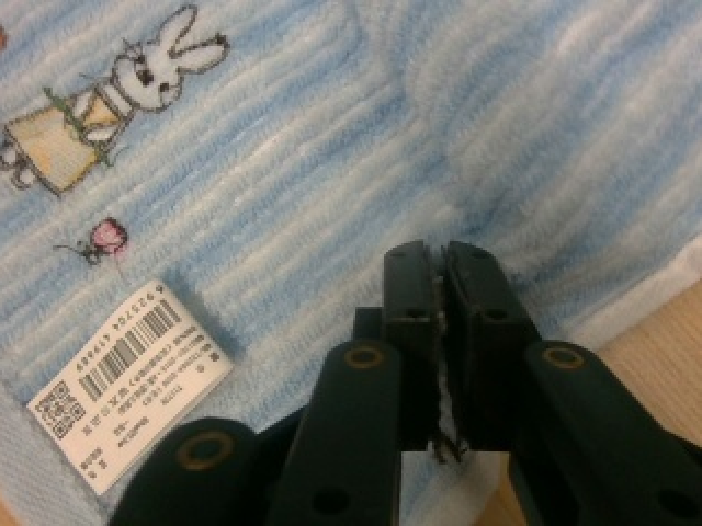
camera depth of the spot at pixel (621, 104) - 11.9 centimetres
the spot at pixel (374, 378) observed depth - 6.8 centimetres
the spot at pixel (102, 117) observed depth - 13.6 centimetres
closer to camera (the spot at pixel (485, 316) vs the spot at pixel (422, 62)) - the spot at pixel (485, 316)
the spot at pixel (376, 180) distance from viewpoint - 11.7 centimetres
the spot at pixel (652, 371) z-depth - 10.7 centimetres
range the spot at pixel (102, 117) to the spot at pixel (621, 104) - 14.0 centimetres
